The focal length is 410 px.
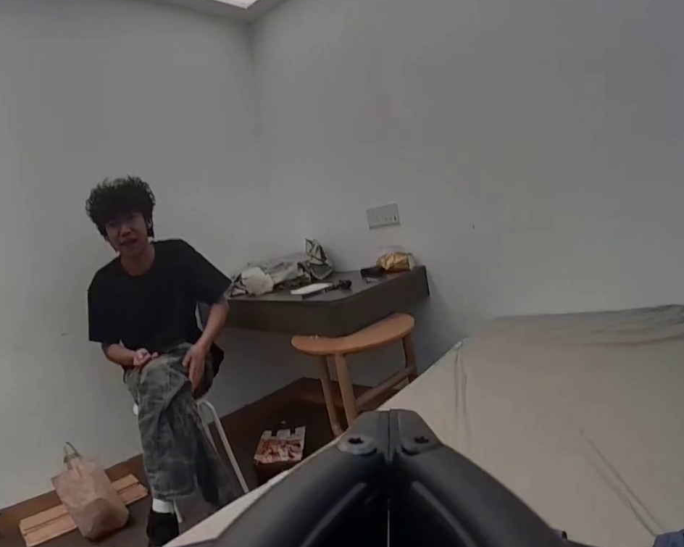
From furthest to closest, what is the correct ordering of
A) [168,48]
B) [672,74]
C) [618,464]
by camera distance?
1. [168,48]
2. [672,74]
3. [618,464]

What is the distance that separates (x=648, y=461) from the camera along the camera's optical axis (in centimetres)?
53.5

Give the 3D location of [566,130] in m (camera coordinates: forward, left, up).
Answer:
(1.282, -0.811, 0.515)

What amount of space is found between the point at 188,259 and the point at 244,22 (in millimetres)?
1653

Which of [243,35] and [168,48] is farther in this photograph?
[243,35]

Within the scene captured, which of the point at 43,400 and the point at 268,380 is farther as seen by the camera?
the point at 268,380

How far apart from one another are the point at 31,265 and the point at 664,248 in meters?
2.42

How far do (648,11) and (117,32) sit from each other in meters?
2.35

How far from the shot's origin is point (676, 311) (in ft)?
3.60

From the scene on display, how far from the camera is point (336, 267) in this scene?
215.3 cm

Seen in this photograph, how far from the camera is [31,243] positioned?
1405 millimetres

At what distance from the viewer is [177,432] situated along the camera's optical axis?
1.11 m

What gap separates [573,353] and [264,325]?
1149 millimetres

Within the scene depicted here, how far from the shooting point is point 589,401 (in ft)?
2.60

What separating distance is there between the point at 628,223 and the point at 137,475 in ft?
7.49

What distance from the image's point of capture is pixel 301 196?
2222mm

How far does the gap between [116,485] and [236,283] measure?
1.10 meters

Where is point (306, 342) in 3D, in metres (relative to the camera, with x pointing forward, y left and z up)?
(1.423, 0.124, -0.240)

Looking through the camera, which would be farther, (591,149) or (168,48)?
(168,48)

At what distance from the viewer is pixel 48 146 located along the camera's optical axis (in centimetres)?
145.3

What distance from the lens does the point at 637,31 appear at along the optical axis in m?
1.01

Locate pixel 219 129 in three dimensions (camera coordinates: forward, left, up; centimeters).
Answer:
(211.3, 68.4, 77.5)

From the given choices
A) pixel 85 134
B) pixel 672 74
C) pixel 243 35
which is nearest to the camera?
pixel 672 74
